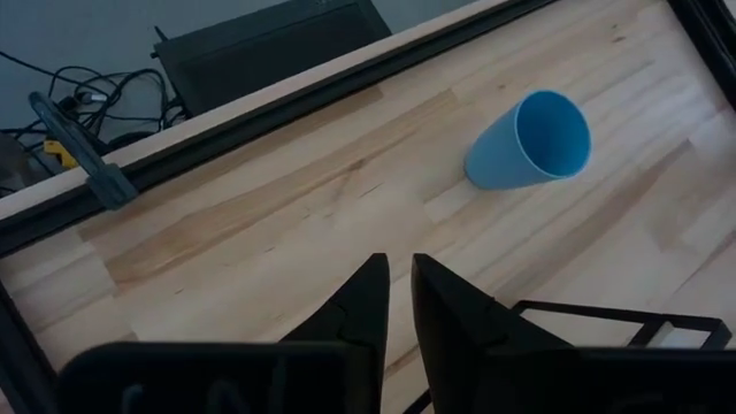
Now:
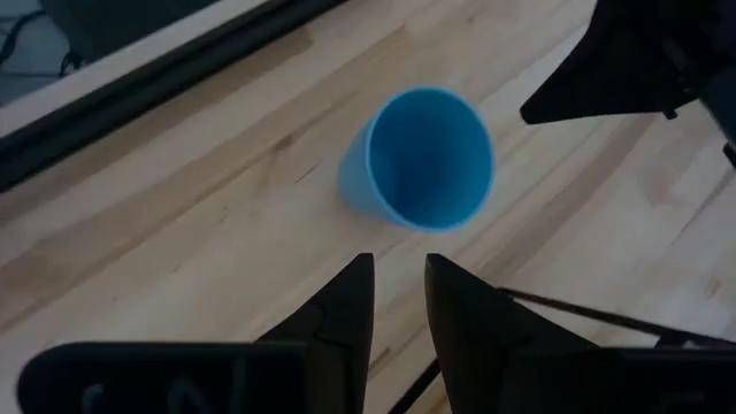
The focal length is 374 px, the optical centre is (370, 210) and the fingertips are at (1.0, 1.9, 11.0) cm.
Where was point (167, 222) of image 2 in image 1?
[264, 217]
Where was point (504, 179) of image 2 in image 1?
[524, 213]
